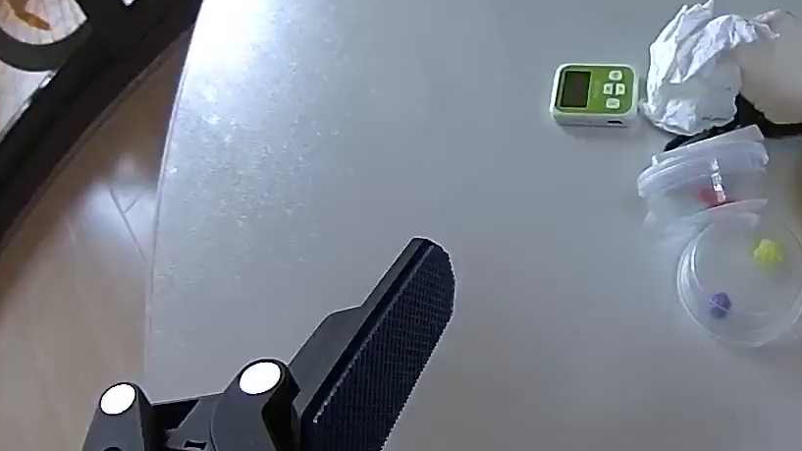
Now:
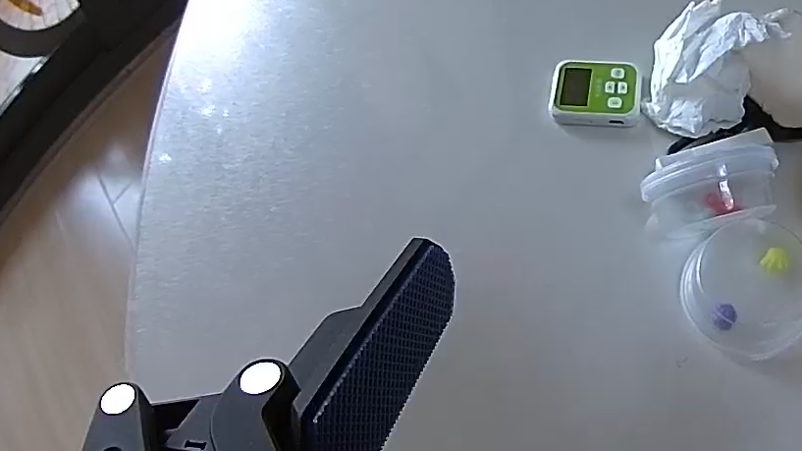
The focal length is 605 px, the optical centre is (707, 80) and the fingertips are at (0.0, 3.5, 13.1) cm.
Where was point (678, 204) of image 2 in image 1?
[674, 199]
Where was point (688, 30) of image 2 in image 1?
[682, 33]
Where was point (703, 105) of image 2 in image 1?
[696, 104]
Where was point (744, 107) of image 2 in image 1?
[736, 105]
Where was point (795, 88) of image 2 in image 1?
[786, 87]
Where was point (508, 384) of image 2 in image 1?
[510, 375]
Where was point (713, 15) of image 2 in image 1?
[705, 17]
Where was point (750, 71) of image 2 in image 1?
[741, 70]
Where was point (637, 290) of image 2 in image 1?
[635, 285]
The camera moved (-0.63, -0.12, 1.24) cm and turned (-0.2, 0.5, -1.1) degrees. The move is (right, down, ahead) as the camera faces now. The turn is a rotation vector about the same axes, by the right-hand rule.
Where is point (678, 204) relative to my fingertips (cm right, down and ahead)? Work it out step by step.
In image 1: (674, 199)
Lens distortion: small
Corrected for the turn = (674, 199) rotated by (0.2, -0.5, 1.1) degrees = (666, 196)
Shift in x = 666 - 678 = -12 px
Pixels from centre = 666 - 707 = -41 px
Depth = (focal length * move right - pixels from centre * move ahead) / shift = (605 * (-0.63) - (-41) * 1.24) / (-12) = (-381.15 - (-50.84)) / (-12) = -330.31 / (-12) = 27.5 cm
Right of the camera = (x - centre x) * depth / focal length = (678 - 707) * 27.5 / 605 = -1.3 cm
Down from the camera = (y - centre y) * depth / focal length = (204 - 80) * 27.5 / 605 = 5.6 cm
Offset = (right, down, depth) - fingertips = (-1.3, 5.6, 27.5) - (0.0, 3.5, 13.1) = (-1.3, 2.1, 14.4) cm
Between the fingers? no
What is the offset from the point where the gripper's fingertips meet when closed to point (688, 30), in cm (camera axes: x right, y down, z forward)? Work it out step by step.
In image 1: (682, 33)
Lens distortion: too large to triangulate
Depth ≈ 28.2 cm
Right of the camera = (x - centre x) * depth / focal length = (688 - 707) * 28.2 / 605 = -0.9 cm
Down from the camera = (y - centre y) * depth / focal length = (30 - 80) * 28.2 / 605 = -2.3 cm
Offset = (right, down, depth) - fingertips = (-0.9, -2.3, 28.2) - (0.0, 3.5, 13.1) = (-0.9, -5.8, 15.1) cm
Between the fingers? no
